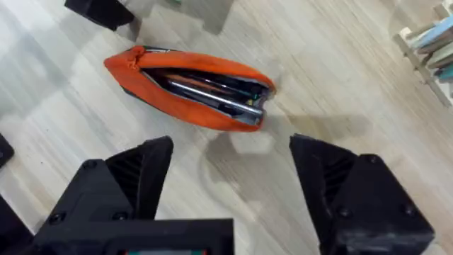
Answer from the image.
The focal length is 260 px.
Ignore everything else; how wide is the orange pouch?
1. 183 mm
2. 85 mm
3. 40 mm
2.

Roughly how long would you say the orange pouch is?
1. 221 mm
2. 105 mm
1.

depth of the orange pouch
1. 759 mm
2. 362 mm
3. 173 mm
2.

